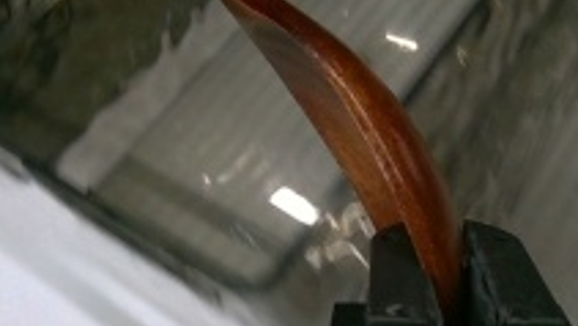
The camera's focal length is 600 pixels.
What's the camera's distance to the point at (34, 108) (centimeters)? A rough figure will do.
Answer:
28 centimetres, roughly.
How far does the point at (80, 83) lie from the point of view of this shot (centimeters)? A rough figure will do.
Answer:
29 centimetres or so.
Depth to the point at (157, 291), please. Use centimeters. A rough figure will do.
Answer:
Depth: 24 centimetres.
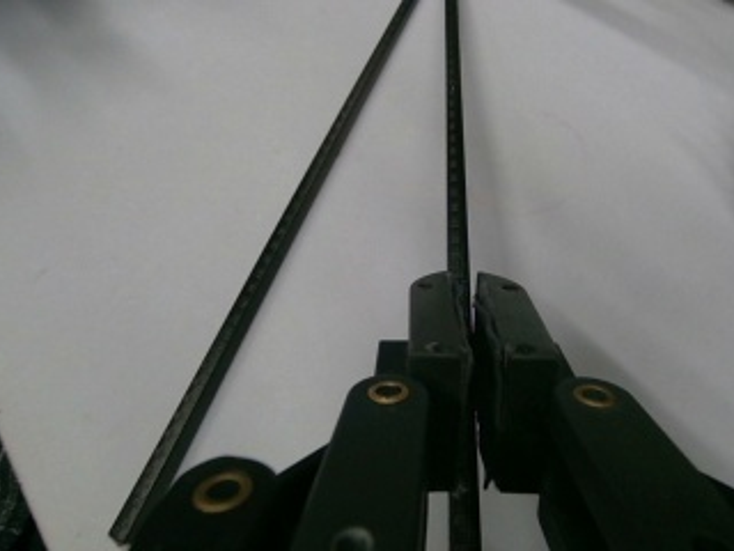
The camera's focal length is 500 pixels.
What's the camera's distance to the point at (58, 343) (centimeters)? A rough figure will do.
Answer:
17 centimetres, roughly.
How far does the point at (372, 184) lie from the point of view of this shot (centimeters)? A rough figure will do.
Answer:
16 centimetres or so.
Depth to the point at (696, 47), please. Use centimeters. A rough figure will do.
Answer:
Depth: 15 centimetres.
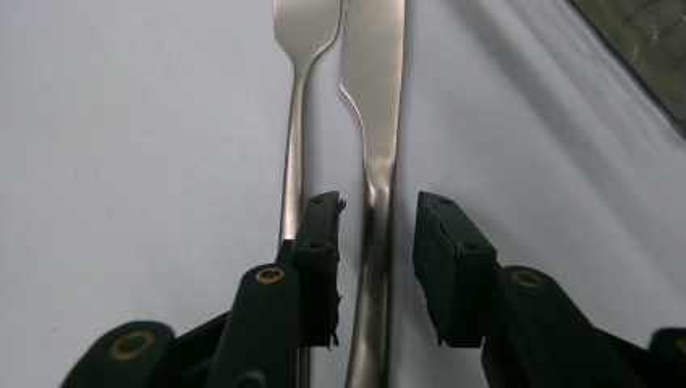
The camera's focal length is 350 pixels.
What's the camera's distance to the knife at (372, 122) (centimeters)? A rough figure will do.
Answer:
12 centimetres, roughly.
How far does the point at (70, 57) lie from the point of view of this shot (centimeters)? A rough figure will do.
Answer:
13 centimetres or so.
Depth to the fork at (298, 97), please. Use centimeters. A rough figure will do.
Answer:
Depth: 12 centimetres.
